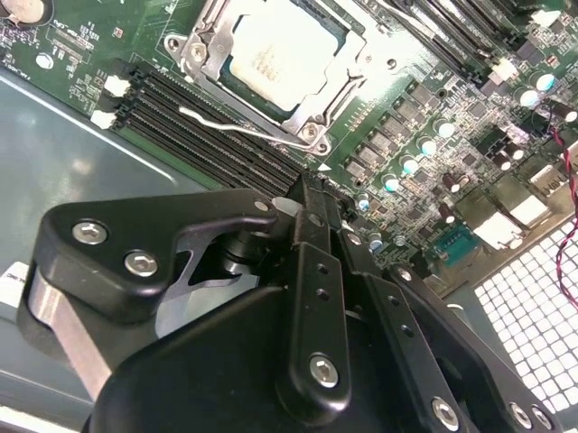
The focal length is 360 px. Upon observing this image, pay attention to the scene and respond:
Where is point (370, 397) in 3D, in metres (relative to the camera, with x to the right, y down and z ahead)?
(0.016, 0.036, 0.069)

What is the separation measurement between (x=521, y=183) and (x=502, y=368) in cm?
14.1

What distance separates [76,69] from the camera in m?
0.186

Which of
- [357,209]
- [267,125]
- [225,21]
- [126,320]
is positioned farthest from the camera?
[357,209]

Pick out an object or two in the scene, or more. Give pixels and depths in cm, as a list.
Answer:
- silver cpu cover (203, 54): 17.4 cm
- green circuit board (82, 54): 18.2 cm

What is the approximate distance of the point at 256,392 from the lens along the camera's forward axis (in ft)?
0.199

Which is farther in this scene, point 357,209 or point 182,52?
point 357,209

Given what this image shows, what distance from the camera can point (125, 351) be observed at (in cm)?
6.3

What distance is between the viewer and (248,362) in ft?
0.214

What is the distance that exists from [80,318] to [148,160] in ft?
0.517

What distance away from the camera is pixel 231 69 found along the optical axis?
176 millimetres

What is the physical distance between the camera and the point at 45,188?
216 millimetres

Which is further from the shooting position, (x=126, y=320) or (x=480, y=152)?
(x=480, y=152)

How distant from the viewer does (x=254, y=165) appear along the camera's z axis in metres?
0.211

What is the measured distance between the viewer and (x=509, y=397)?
0.263 ft

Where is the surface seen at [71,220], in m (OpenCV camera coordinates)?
(-0.043, 0.001, 0.070)

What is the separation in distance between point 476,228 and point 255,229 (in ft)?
0.478

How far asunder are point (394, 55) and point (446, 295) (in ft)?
0.478
